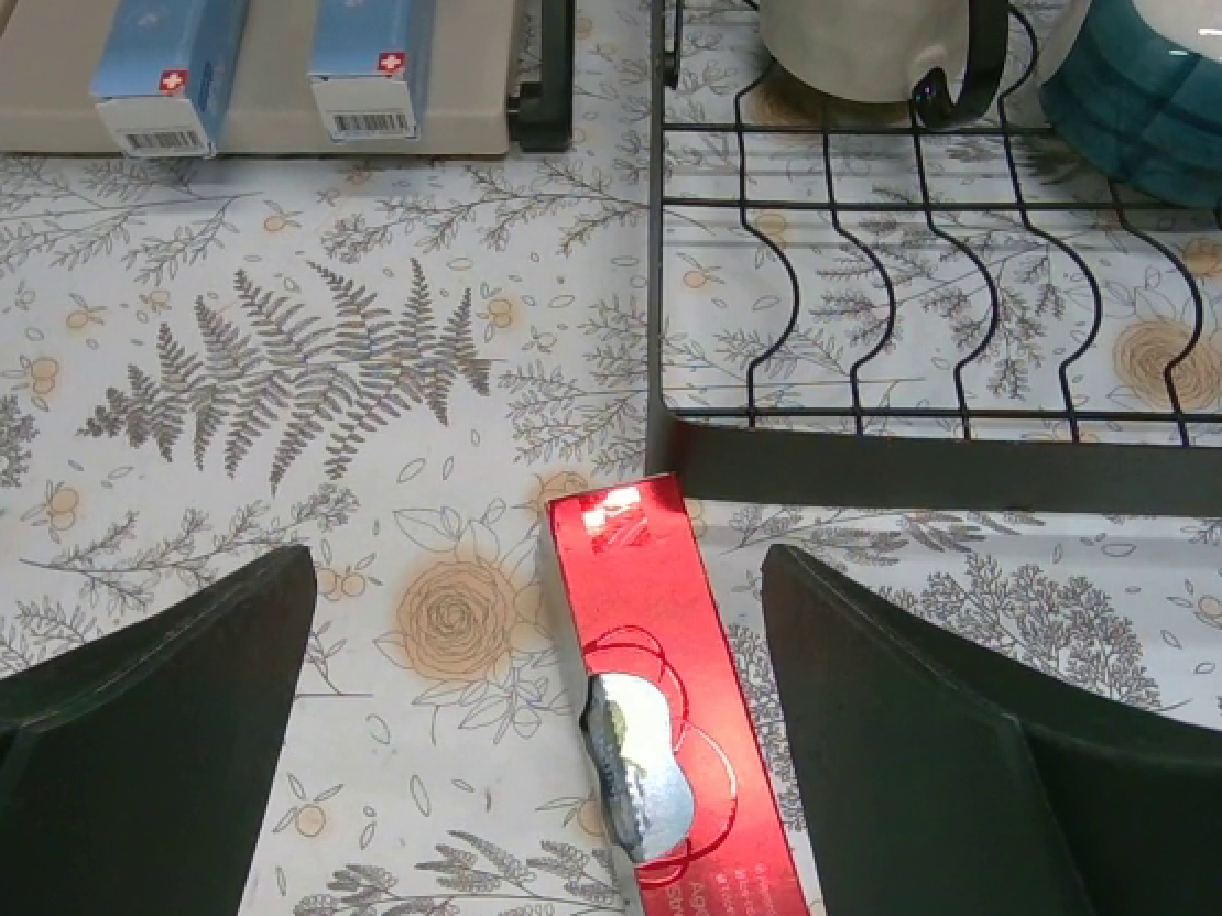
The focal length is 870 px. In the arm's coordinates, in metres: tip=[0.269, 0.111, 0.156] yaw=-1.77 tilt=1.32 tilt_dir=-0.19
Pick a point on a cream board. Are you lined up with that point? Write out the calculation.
Cream board: pixel (29, 104)
Spot straight below the gripper: (562, 708)
Gap right in the image ≈ -0.222 m
Gap up in the image ≈ 0.242 m
Image right, in the arm's axes = (cos(yaw), sin(yaw)) = (cos(-1.77), sin(-1.77)) = (-0.198, -0.980)
Image up, in the arm's axes = (-sin(yaw), cos(yaw)) = (0.980, -0.198)
Move = gap right × image right + gap up × image up = -0.222 × (-0.198, -0.980) + 0.242 × (0.980, -0.198) = (0.281, 0.170) m
Target = tip + move = (0.269, 0.111) + (0.281, 0.170) = (0.550, 0.281) m
Distance to move = √(0.281² + 0.170²) = 0.328 m
Lined up (within 0.02 m)? 0.328 ≥ 0.02, so no
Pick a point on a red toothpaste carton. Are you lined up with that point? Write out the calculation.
Red toothpaste carton: pixel (714, 899)
Spot straight below the gripper: (562, 708)
Gap right in the image ≈ 0.038 m
Gap up in the image ≈ -0.053 m
Image right, in the arm's axes = (cos(yaw), sin(yaw)) = (cos(-1.77), sin(-1.77)) = (-0.198, -0.980)
Image up, in the arm's axes = (-sin(yaw), cos(yaw)) = (0.980, -0.198)
Move = gap right × image right + gap up × image up = 0.038 × (-0.198, -0.980) + (-0.053) × (0.980, -0.198) = (-0.059, -0.027) m
Target = tip + move = (0.269, 0.111) + (-0.059, -0.027) = (0.210, 0.084) m
Distance to move = √((-0.059)² + (-0.027)²) = 0.065 m
Lined up (within 0.02 m)? 0.065 ≥ 0.02, so no
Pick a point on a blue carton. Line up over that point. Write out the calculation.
Blue carton: pixel (161, 84)
Spot straight below the gripper: (562, 708)
Gap right in the image ≈ -0.144 m
Gap up in the image ≈ 0.211 m
Image right, in the arm's axes = (cos(yaw), sin(yaw)) = (cos(-1.77), sin(-1.77)) = (-0.198, -0.980)
Image up, in the arm's axes = (-sin(yaw), cos(yaw)) = (0.980, -0.198)
Move = gap right × image right + gap up × image up = -0.144 × (-0.198, -0.980) + 0.211 × (0.980, -0.198) = (0.235, 0.099) m
Target = tip + move = (0.269, 0.111) + (0.235, 0.099) = (0.504, 0.210) m
Distance to move = √(0.235² + 0.099²) = 0.255 m
Already lined up (within 0.02 m)? 0.255 ≥ 0.02, so no
